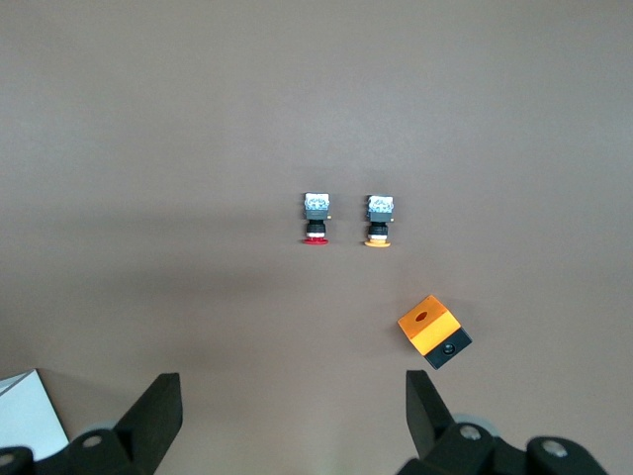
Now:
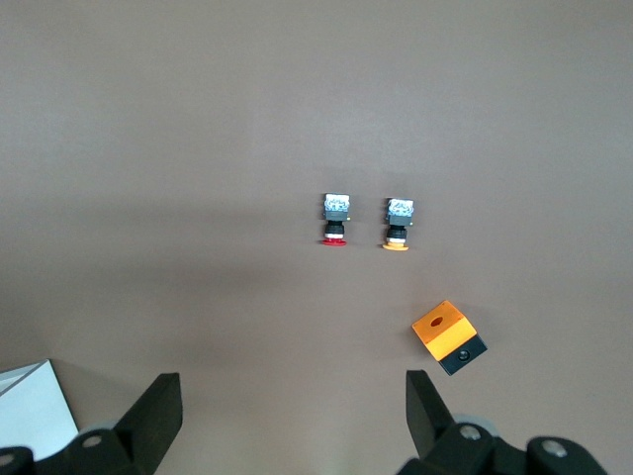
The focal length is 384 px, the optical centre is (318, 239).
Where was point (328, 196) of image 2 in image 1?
[308, 195]
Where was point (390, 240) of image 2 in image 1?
[371, 237]
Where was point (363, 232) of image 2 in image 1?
[345, 229]
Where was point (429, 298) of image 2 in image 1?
[414, 293]
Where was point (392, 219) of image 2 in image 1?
[372, 216]
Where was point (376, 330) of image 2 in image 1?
[362, 327]
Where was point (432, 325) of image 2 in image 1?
[417, 320]
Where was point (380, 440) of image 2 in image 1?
[371, 437]
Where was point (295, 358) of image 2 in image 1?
[282, 358]
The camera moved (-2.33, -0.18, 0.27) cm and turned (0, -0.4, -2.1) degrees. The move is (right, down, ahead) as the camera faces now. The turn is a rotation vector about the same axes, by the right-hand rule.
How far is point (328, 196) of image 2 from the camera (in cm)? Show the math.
Match in image 1: (308, 195)
Lens distortion: small
Corrected for the turn = (308, 195) rotated by (0, 0.4, 2.1) degrees = (312, 195)
Parallax in x = 312 - 328 = -16 px
Pixels from centre = 312 - 318 = -6 px
Depth = (focal length · move right - pixels from centre · move ahead) / parallax = (384 · (-2.33) - (-6) · 0.27) / (-16) = (-894.72 - (-1.62)) / (-16) = -893.1 / (-16) = 55.8 cm
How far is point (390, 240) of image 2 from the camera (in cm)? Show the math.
Match in image 1: (371, 237)
Lens distortion: small
Corrected for the turn = (371, 237) rotated by (0, 0.4, 2.1) degrees = (374, 239)
Parallax in x = 374 - 390 = -16 px
Pixels from centre = 374 - 318 = 56 px
Depth = (focal length · move right - pixels from centre · move ahead) / parallax = (384 · (-2.33) - 56 · 0.27) / (-16) = (-894.72 - 15.12) / (-16) = -909.84 / (-16) = 56.9 cm
